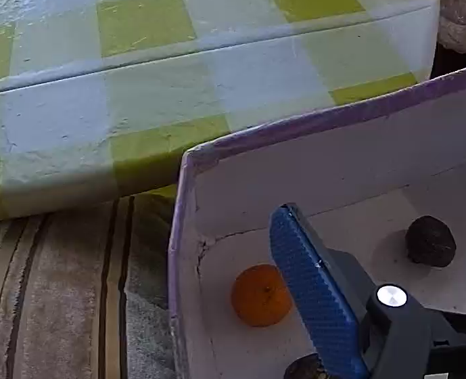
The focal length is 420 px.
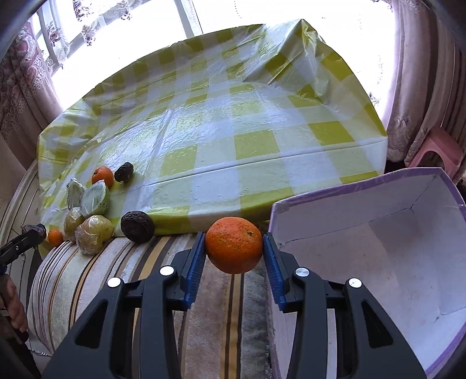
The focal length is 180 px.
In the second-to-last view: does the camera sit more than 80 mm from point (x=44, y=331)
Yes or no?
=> Yes.
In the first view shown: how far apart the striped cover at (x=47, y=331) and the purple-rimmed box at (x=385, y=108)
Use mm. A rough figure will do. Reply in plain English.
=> Roughly 193 mm in a straight line.
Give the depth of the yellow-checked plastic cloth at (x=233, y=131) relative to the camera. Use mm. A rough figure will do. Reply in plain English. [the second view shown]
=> Its depth is about 267 mm.
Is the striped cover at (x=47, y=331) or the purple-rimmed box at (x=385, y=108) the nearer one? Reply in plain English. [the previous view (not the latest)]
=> Looks like the striped cover.
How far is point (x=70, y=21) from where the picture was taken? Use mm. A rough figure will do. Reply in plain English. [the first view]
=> Approximately 234 mm.
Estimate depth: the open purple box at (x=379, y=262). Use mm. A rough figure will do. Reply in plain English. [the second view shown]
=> Its depth is about 193 mm.
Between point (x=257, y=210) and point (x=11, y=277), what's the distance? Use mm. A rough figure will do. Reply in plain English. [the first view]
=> roughly 150 mm
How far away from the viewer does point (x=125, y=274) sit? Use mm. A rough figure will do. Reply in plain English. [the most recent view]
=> 146 mm.
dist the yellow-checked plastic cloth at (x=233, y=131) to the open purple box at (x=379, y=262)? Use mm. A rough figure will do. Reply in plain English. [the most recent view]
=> Just about 311 mm.
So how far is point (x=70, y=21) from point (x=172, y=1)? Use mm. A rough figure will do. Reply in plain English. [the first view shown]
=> It's about 68 mm.
